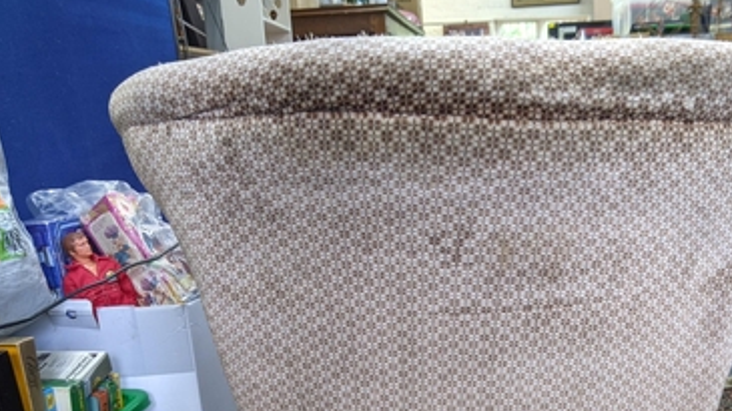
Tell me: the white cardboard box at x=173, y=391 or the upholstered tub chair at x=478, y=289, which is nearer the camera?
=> upholstered tub chair
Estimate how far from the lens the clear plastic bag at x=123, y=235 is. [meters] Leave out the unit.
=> 1.474
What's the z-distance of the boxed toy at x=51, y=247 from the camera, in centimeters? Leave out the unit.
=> 140.6
